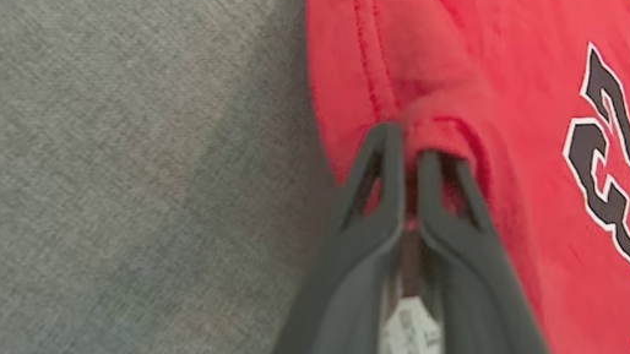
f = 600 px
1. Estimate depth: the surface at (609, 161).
258 mm.
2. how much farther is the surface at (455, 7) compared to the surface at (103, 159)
72 mm.
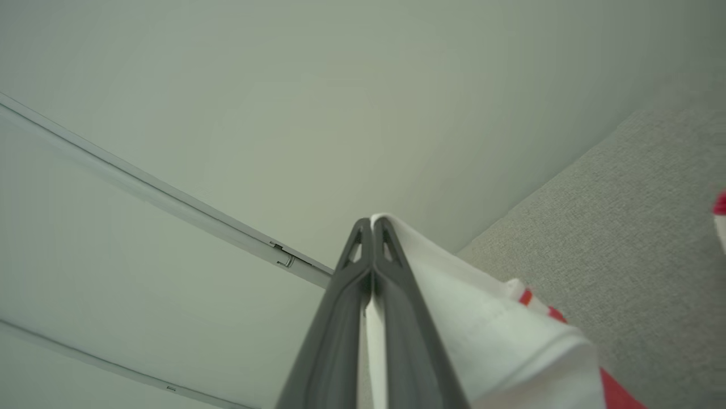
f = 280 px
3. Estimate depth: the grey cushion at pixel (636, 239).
170 mm.
